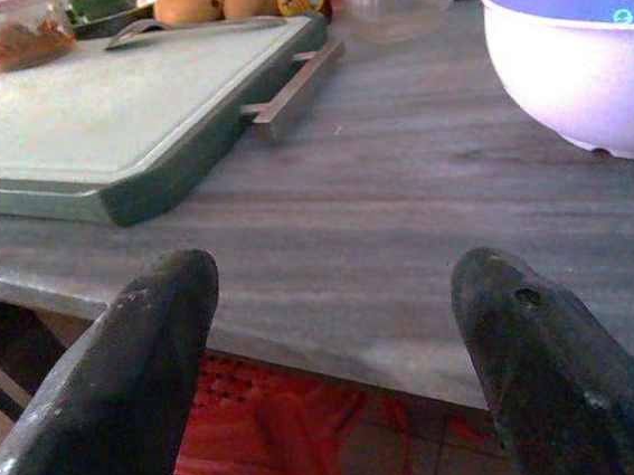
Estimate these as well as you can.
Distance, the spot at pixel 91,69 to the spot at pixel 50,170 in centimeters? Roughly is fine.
21 centimetres

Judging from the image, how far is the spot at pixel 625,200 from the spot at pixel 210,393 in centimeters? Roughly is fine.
38 centimetres

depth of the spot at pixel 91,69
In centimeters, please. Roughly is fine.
40 centimetres

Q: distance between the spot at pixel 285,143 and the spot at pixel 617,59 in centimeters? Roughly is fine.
16 centimetres

